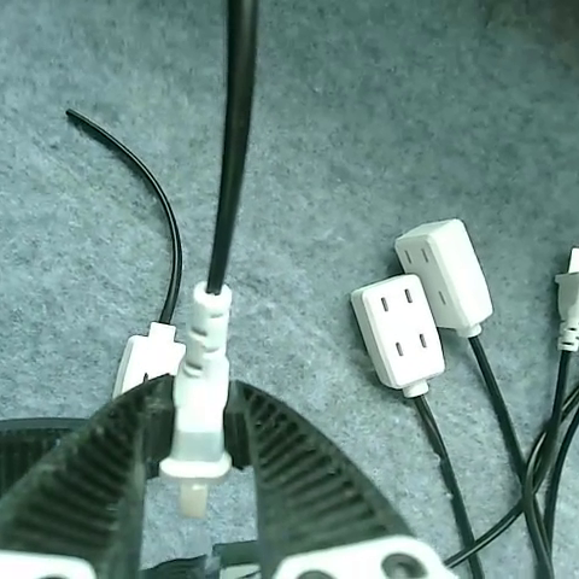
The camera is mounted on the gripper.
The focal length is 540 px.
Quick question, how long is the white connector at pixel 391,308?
Best guess, 0.058 m.

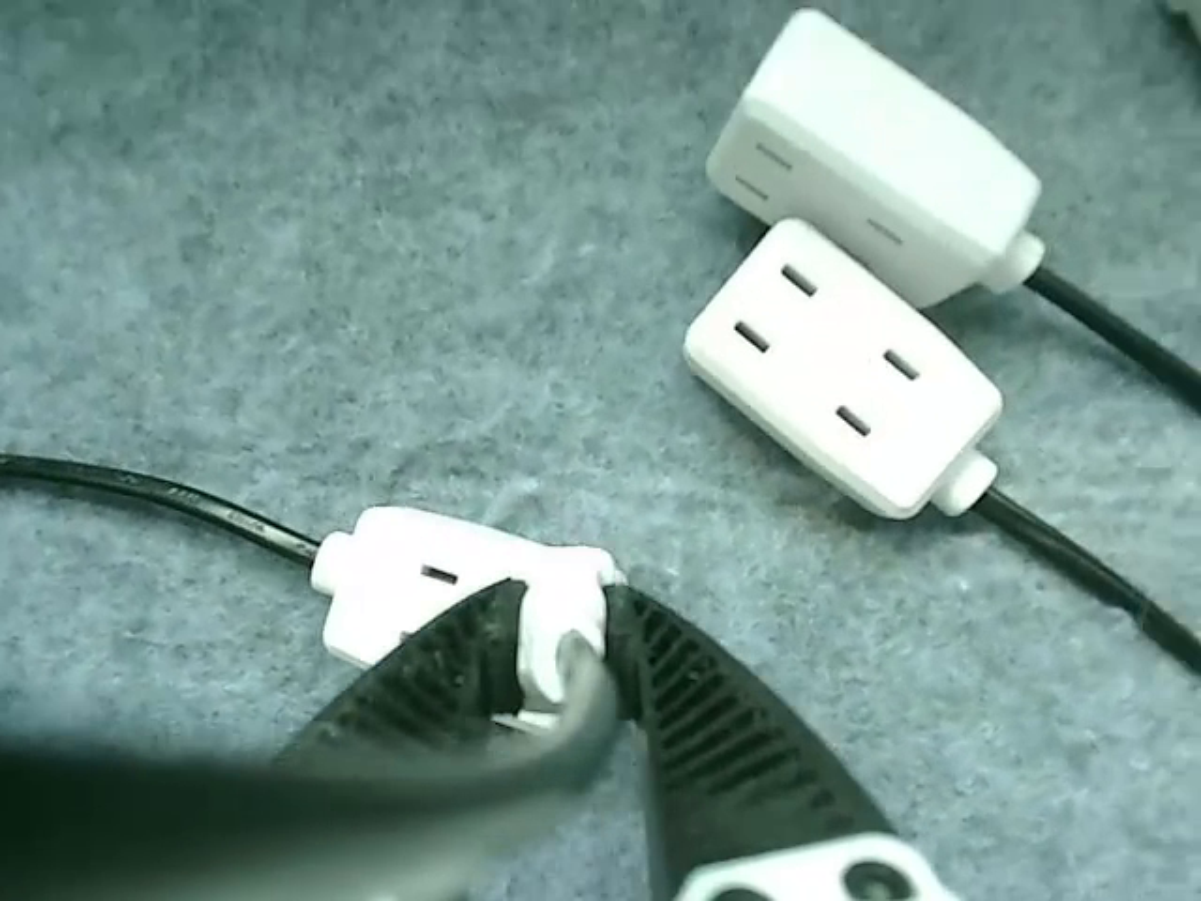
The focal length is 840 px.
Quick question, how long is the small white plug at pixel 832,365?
Best guess, 0.057 m.

